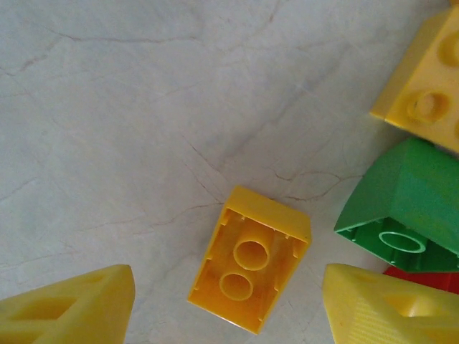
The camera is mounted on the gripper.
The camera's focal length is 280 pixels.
Could you tell me the side and height adjustment to line the gripper up with the green brick at [409, 208]?
1) left: 50 millimeters / down: 30 millimeters
2) right: 50 millimeters / down: 30 millimeters
3) left: 50 millimeters / up: 30 millimeters
4) right: 50 millimeters / up: 30 millimeters
Answer: 4) right: 50 millimeters / up: 30 millimeters
aligned with the upside-down yellow brick at [249, 269] within 20 millimeters?
1) Yes
2) No
Answer: 1) Yes
How much farther forward along the gripper's axis is the upside-down yellow brick at [249, 269] than the fingertips?
Answer: 9 millimeters.
From this vantage point, how far off is the green brick at [409, 208]?
1) 222 millimeters
2) 130 millimeters
3) 76 millimeters
Answer: 3) 76 millimeters
